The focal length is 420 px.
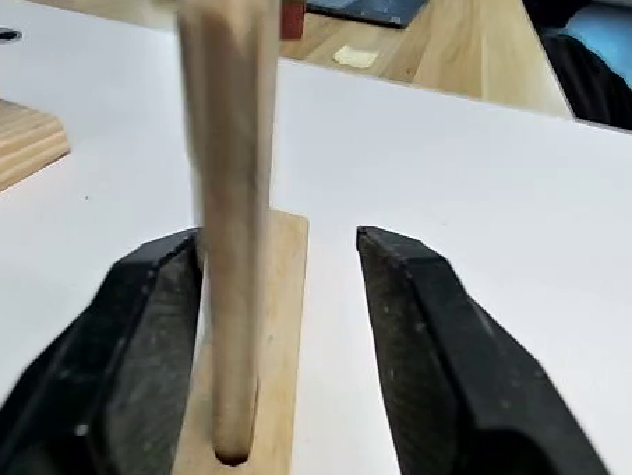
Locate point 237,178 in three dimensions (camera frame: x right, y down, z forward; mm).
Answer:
(-13, -10, 67)

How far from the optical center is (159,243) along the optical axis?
7.8 cm

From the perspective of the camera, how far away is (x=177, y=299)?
0.245 ft

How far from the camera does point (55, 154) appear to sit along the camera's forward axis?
0.258 meters

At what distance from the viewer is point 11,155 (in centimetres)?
23.4

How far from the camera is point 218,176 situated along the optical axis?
0.216ft

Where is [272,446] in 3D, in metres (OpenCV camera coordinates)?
(-0.013, 0.060, 0.124)

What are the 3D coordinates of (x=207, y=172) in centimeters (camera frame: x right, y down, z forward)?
(-1.7, -1.0, 6.6)

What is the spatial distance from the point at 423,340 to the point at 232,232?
34 millimetres

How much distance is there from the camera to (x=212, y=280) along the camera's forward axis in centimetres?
8.0

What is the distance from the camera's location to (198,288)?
0.279 ft

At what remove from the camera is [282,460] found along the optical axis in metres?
0.122

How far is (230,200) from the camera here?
68 mm

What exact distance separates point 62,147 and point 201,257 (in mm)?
239
